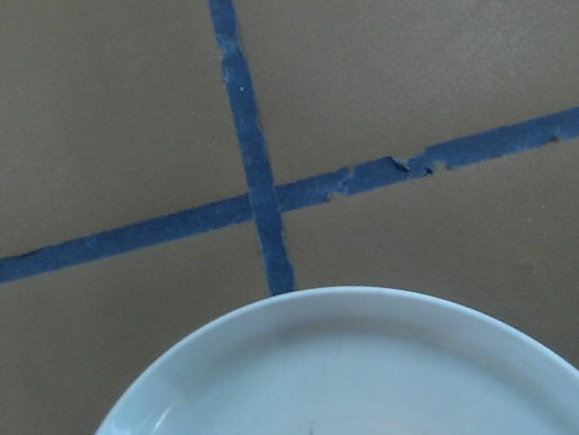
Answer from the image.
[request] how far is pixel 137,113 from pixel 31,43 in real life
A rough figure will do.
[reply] 0.06 meters
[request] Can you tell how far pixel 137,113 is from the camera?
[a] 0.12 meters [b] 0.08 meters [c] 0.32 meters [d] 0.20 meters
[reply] d
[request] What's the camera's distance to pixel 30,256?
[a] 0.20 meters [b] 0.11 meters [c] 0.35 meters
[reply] a
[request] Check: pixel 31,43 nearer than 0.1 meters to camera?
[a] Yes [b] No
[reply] b
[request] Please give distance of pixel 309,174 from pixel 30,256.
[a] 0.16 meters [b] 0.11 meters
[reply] b
